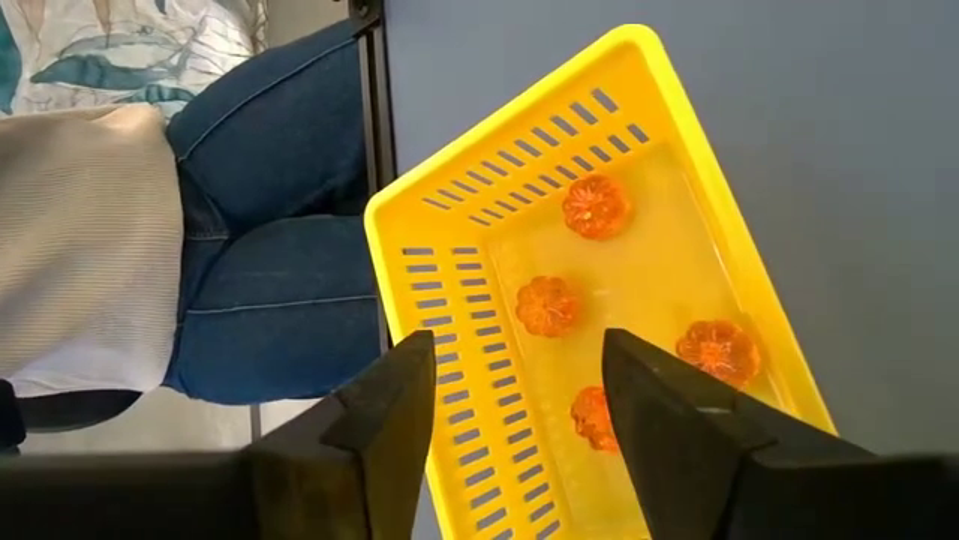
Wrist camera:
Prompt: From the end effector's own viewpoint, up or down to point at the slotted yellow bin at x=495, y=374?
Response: down

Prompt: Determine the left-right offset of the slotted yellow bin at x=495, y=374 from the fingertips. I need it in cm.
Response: 0.4 cm left

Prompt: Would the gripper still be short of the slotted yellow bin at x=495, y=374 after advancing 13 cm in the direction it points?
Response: no

